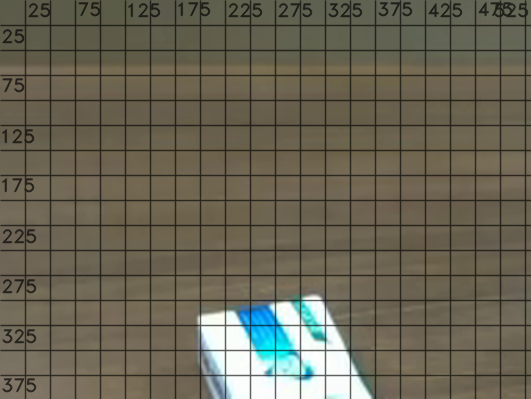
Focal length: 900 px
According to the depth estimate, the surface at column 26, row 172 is 19.5 inches from the camera.
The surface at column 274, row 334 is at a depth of 13.5 inches.
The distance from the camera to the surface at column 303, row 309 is 14.0 inches.
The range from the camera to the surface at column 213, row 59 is 24.5 inches.
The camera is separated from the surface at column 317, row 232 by 17.8 inches.
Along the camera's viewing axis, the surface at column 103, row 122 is 21.6 inches out.
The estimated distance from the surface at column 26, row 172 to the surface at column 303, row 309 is 8.1 inches.
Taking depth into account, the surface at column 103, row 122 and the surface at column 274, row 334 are 9.7 inches apart.
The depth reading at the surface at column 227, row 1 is 23.6 inches.
